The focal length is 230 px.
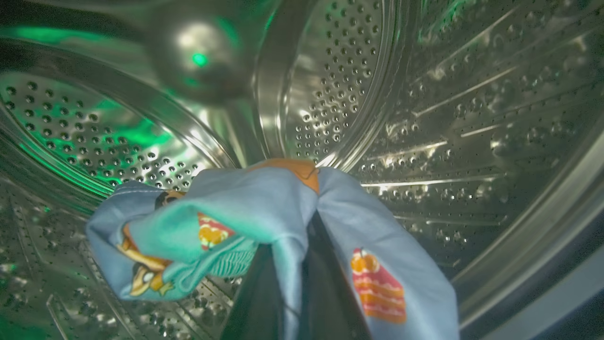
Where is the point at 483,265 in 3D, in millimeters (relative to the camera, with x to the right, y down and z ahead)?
(106, 59, 131)

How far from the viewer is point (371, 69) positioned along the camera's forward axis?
314 mm

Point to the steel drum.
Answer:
[471, 118]

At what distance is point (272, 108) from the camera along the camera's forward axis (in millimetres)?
312

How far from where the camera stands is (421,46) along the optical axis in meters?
0.276

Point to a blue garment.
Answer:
(254, 207)

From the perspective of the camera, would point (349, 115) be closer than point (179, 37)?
No

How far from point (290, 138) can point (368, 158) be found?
12.2cm

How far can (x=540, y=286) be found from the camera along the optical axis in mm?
100

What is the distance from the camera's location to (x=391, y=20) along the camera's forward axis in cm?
28.3

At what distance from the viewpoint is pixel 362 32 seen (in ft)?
0.947

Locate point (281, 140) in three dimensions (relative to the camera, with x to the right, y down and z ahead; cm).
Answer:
(-2.9, -3.5, 33.9)

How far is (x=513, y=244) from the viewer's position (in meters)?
0.120

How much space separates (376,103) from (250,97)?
0.585ft

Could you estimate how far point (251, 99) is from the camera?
29.4cm

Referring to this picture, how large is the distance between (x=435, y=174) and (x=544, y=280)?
16.7 cm

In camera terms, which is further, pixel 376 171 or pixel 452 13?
pixel 376 171

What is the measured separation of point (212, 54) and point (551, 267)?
0.313 metres
